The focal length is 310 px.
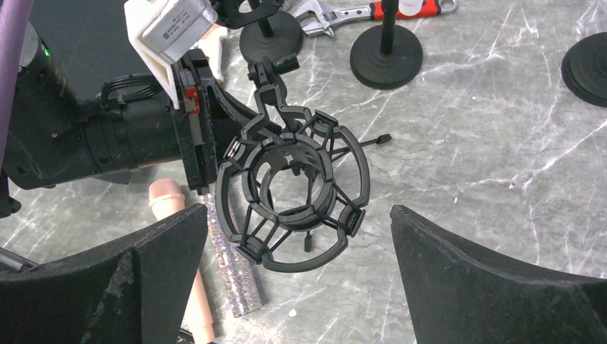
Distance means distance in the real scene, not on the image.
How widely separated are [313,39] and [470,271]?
51.0 cm

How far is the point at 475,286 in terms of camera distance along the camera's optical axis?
0.232 feet

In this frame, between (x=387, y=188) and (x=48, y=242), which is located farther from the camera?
(x=48, y=242)

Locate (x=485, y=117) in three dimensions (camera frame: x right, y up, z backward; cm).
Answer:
(25.6, 7.7, -43.3)

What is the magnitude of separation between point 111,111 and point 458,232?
0.40m

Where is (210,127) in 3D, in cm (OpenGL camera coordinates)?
(-6.9, 3.3, -23.3)

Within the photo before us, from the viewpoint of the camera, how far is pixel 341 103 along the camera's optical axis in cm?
48.0

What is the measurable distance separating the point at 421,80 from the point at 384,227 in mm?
227

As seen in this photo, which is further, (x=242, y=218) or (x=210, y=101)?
(x=242, y=218)

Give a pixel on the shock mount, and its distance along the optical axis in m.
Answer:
(270, 93), 0.210 m

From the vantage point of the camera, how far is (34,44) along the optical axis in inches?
6.36

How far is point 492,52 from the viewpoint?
45.5 cm

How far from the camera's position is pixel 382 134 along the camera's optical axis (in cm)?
45.5

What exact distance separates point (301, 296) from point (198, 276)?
14.4 centimetres

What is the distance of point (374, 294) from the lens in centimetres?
40.1

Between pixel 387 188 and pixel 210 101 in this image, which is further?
pixel 387 188

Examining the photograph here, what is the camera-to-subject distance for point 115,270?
0.08 meters

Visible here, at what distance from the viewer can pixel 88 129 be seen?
215mm
